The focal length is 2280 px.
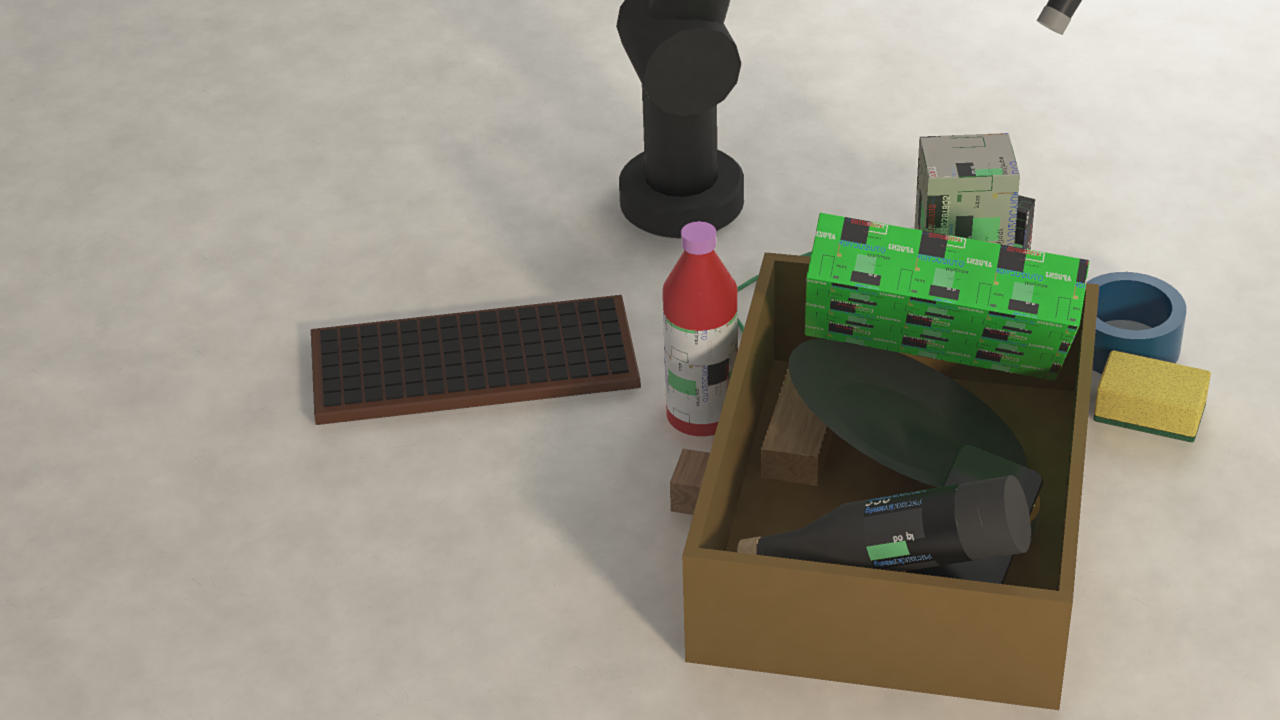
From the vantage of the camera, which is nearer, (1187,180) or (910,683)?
(910,683)

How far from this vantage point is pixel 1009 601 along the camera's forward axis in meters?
1.734

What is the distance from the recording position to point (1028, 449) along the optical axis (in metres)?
2.031

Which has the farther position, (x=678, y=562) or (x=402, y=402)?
(x=402, y=402)

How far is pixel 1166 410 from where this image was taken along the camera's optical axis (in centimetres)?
202.3

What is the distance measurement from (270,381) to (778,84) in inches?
27.59

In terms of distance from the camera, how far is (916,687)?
1.814 meters

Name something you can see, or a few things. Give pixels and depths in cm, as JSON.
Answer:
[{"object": "bottle", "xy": [912, 529], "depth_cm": 175.3}, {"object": "plate", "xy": [897, 408], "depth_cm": 199.6}]

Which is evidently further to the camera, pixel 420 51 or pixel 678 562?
pixel 420 51

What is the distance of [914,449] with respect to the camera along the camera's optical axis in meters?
1.941

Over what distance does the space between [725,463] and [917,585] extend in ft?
0.714

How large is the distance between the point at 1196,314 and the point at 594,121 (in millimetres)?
684

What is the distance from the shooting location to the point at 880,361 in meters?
2.041

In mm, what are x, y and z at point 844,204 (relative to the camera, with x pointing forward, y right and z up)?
(2335, 209, 159)

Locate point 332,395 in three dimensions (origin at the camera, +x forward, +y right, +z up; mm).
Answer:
(2099, -283, -33)

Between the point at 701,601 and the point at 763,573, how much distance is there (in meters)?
0.063

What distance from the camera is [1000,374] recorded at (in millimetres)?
2095

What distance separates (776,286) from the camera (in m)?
2.084
